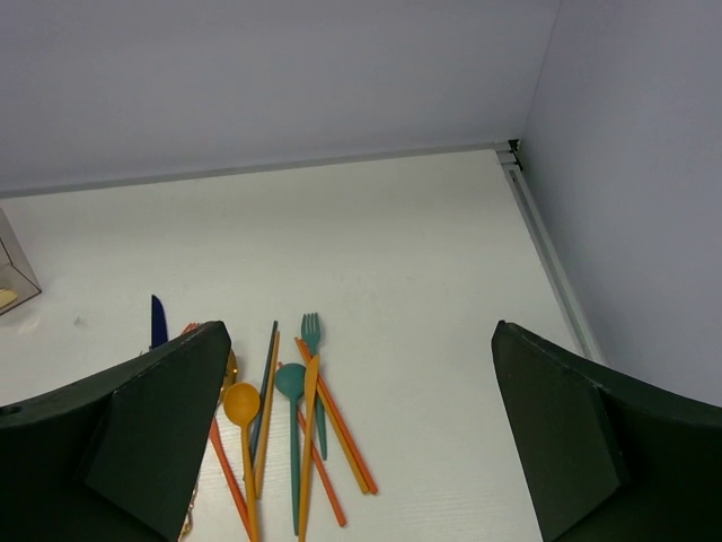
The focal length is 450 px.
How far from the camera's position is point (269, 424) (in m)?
0.480

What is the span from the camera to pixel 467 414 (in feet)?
1.554

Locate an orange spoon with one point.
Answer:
[243, 412]

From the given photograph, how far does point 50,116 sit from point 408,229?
55.4 centimetres

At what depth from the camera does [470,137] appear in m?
0.745

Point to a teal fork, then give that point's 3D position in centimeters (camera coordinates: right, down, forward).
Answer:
(311, 344), at (-5.3, 8.9, 52.5)

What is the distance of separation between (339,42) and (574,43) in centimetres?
30.3

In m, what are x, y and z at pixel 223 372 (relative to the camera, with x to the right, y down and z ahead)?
(-0.044, 0.034, 0.146)

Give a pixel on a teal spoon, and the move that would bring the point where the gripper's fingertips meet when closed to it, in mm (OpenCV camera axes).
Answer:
(293, 398), offset (-69, 120, 337)

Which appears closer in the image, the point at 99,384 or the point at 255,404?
the point at 99,384

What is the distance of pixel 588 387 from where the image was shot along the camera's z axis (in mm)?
86

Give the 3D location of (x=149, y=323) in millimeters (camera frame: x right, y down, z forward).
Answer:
(-264, 69, 564)

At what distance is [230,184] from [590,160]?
516 millimetres

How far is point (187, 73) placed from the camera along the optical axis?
0.617m

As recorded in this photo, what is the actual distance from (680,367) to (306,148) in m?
0.583

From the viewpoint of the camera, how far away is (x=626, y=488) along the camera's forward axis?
73 millimetres

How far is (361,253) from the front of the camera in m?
0.610

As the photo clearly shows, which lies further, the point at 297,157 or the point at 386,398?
the point at 297,157

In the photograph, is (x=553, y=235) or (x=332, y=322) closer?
(x=332, y=322)

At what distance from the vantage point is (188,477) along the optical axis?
0.383 feet
